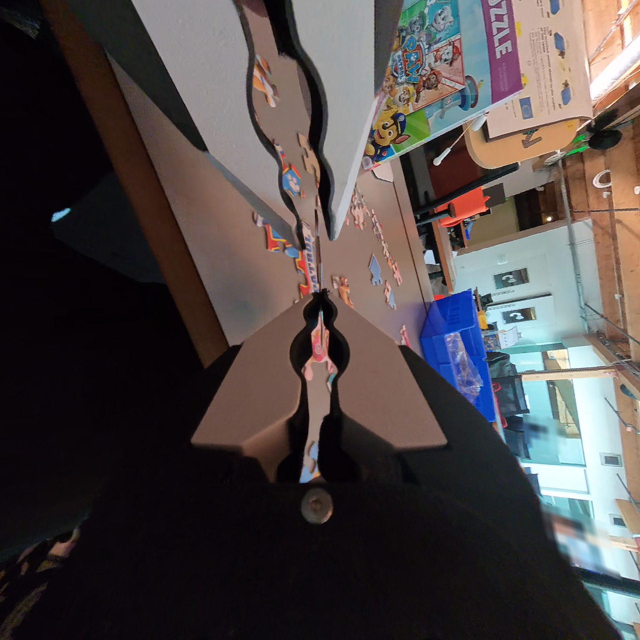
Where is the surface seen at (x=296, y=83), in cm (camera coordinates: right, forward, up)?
(-2.5, 28.7, 25.3)

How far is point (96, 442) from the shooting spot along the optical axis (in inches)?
7.89

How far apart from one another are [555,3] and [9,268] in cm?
77.7

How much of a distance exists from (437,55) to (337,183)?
386 millimetres

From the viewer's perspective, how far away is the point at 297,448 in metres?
0.182

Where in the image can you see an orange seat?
(460, 204)

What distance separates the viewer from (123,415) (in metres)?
0.219

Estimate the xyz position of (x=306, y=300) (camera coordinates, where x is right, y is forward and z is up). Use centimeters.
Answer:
(-0.6, 12.1, 0.9)

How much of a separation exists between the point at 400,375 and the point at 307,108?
0.448ft

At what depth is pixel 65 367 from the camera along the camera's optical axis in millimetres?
188

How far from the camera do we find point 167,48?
0.074 metres

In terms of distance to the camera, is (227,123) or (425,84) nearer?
(227,123)

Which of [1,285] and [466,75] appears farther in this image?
[466,75]

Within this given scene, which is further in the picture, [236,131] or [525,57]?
[525,57]

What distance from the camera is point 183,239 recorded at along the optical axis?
14.2 cm

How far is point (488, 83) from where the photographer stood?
1.093ft

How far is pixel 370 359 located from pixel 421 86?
1.450ft

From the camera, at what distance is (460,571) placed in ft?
0.138
